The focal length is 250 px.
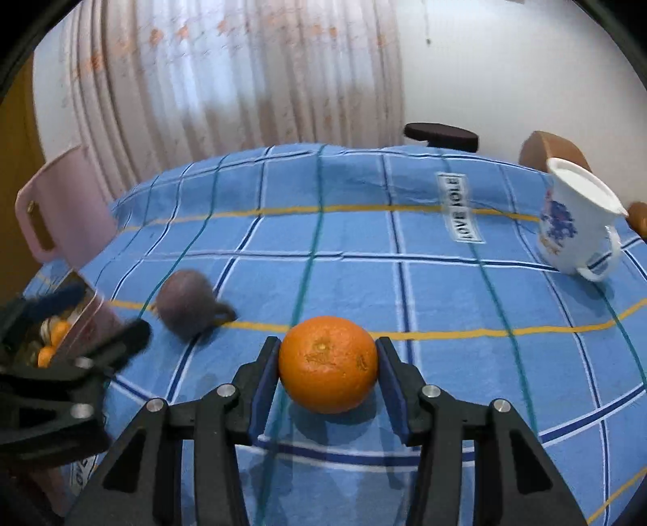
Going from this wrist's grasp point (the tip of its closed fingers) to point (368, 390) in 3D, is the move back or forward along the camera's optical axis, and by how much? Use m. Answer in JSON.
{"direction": "back", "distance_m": 0.031}

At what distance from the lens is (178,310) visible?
0.474ft

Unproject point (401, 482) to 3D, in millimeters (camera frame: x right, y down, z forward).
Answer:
(36, 99, 86)

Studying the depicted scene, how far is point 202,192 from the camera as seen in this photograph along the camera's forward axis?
0.314 metres

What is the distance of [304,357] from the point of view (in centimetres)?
9.7

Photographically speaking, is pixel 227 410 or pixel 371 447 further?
pixel 371 447

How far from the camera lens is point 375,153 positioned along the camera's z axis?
10.32 inches

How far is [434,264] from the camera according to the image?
196 mm

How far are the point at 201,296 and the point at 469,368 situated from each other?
0.589 feet

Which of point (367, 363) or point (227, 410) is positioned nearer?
point (227, 410)

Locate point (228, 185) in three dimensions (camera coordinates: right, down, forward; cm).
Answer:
(-13.4, -12.7, 30.4)

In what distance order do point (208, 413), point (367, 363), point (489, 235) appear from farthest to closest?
point (489, 235)
point (367, 363)
point (208, 413)

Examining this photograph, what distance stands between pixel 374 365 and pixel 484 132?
2.440 m

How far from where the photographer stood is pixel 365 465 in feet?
0.315

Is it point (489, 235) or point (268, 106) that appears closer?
point (489, 235)

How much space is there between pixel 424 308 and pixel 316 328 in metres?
0.094

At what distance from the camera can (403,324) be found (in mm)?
158

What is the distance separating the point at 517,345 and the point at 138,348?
0.230m

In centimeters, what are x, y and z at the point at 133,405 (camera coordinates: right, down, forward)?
(-14.1, 9.3, 12.3)

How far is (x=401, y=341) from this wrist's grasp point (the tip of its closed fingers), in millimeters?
50

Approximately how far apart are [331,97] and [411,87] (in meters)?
1.032

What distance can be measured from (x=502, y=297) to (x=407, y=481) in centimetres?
15.0

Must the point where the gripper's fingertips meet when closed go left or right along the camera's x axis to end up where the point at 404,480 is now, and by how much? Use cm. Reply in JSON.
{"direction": "right", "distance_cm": 3.7}

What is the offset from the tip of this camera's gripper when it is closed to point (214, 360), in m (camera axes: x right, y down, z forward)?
(-0.078, 0.020, 0.023)

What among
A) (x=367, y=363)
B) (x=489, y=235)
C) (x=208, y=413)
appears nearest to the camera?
(x=208, y=413)

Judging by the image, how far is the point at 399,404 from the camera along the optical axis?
72 mm

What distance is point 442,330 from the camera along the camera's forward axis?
0.149 metres
